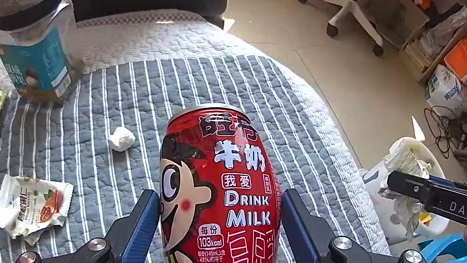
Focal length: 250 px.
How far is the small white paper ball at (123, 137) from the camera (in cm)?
28.7
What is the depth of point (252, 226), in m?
0.089
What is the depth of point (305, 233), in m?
0.079
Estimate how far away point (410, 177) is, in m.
0.156
